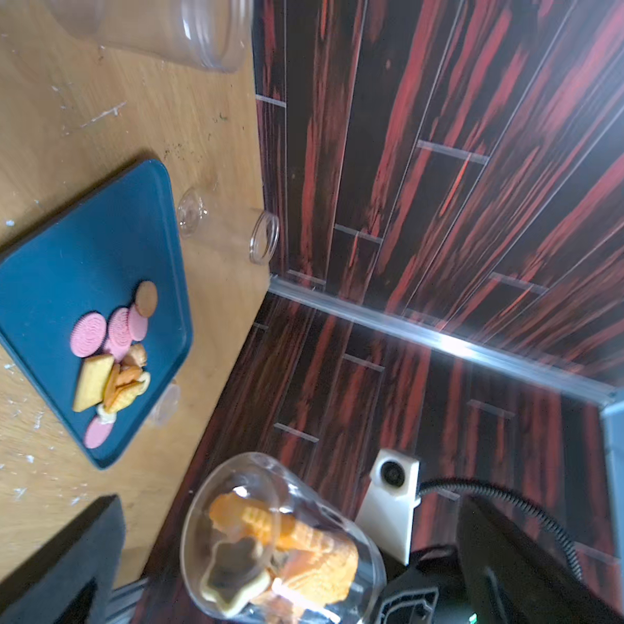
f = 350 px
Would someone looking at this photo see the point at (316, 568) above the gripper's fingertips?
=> No
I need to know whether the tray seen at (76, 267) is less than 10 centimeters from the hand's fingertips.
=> No
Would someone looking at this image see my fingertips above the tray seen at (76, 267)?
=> No
